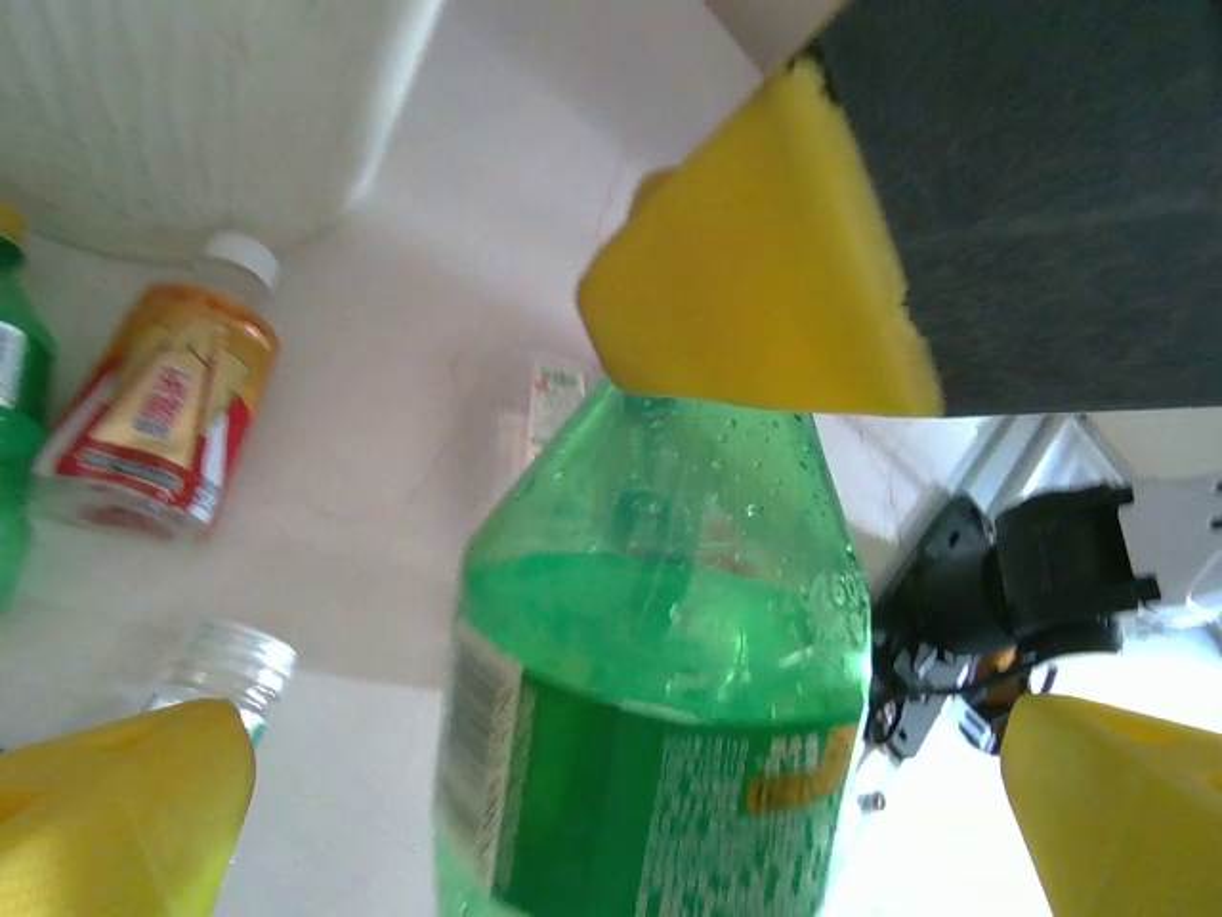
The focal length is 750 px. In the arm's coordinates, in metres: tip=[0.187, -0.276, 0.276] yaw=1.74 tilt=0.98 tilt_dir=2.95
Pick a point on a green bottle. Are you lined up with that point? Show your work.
Green bottle: at (659, 682)
Spot straight below the gripper: (624, 737)
Offset right in the image: about -0.004 m
Offset up in the image: about 0.005 m
Image right, in the arm's axes = (cos(yaw), sin(yaw)) = (cos(1.74), sin(1.74)) = (-0.168, 0.986)
Image up, in the arm's axes = (-sin(yaw), cos(yaw)) = (-0.986, -0.168)
Move = offset right * image right + offset up * image up = -0.004 * (-0.168, 0.986) + 0.005 * (-0.986, -0.168) = (-0.004, -0.005) m
Target = tip + move = (0.187, -0.276) + (-0.004, -0.005) = (0.183, -0.281) m
Length of the move = sqrt((-0.004)^2 + (-0.005)^2) = 0.006 m
Lined up (within 0.02 m)? 0.006 < 0.02, so yes
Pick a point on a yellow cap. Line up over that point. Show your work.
Yellow cap: at (10, 218)
Spot straight below the gripper: (624, 737)
Offset right in the image: about -0.156 m
Offset up in the image: about 0.203 m
Image right, in the arm's axes = (cos(yaw), sin(yaw)) = (cos(1.74), sin(1.74)) = (-0.168, 0.986)
Image up, in the arm's axes = (-sin(yaw), cos(yaw)) = (-0.986, -0.168)
Move = offset right * image right + offset up * image up = -0.156 * (-0.168, 0.986) + 0.203 * (-0.986, -0.168) = (-0.174, -0.188) m
Target = tip + move = (0.187, -0.276) + (-0.174, -0.188) = (0.013, -0.464) m
Length of the move = sqrt((-0.174)^2 + (-0.188)^2) = 0.256 m
Lined up to begin with (within 0.02 m)? 0.256 >= 0.02, so no
